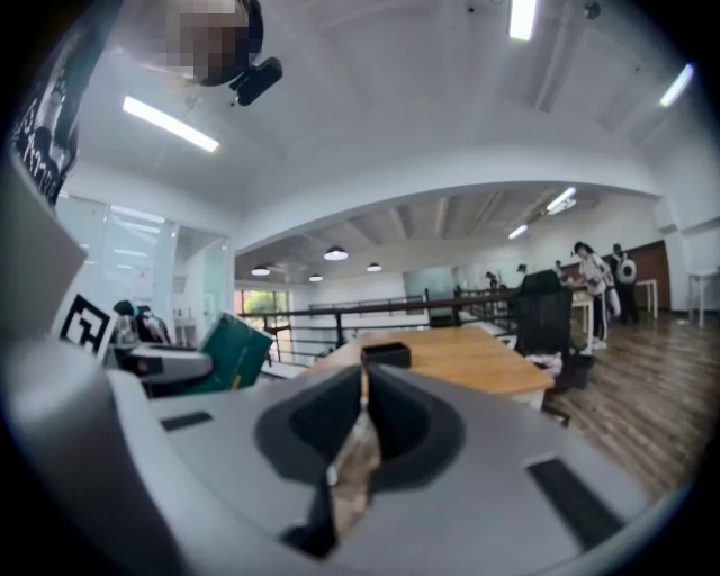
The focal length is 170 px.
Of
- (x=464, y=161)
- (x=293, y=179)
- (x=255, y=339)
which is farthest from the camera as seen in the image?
(x=293, y=179)

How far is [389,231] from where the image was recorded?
20.576 ft

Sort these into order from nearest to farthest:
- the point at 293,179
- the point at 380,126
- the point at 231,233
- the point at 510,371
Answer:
the point at 510,371 < the point at 380,126 < the point at 293,179 < the point at 231,233

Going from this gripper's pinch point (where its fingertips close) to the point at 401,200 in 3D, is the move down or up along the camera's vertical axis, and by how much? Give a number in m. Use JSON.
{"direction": "up", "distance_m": 0.999}

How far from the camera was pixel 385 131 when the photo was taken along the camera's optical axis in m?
1.827

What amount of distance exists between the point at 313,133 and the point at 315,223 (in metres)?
1.609

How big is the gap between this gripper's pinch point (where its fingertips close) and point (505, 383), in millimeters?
636

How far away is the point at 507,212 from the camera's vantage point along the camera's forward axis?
4.160m

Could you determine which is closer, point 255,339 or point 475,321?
point 255,339

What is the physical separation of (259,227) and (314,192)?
1.187 metres

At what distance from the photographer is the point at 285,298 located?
24.407ft

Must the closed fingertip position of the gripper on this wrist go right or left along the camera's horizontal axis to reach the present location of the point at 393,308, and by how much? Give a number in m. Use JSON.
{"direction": "right", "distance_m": 0.306}

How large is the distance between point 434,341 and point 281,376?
7.064 feet

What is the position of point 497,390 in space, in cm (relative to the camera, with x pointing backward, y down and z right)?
(-39.2, 33.1, 41.5)

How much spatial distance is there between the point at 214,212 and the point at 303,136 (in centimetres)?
209.8

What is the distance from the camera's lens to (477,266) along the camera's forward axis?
19.607 ft

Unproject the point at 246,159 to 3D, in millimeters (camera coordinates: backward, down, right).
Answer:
(-2284, -2264, -2110)

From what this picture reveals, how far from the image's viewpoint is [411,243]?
6.994 m

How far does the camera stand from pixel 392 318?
681.0 cm

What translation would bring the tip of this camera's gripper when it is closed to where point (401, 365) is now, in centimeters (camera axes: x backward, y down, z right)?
(-58.6, 30.1, 17.0)

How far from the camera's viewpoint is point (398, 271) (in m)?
7.127

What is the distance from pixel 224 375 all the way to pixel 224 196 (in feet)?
12.987

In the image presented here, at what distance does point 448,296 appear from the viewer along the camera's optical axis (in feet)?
21.625

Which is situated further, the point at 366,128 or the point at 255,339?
the point at 366,128

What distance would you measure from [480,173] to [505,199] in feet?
12.024

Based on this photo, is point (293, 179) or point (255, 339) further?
point (293, 179)

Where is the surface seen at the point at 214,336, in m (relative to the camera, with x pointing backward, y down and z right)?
(-0.168, 0.066, -0.188)
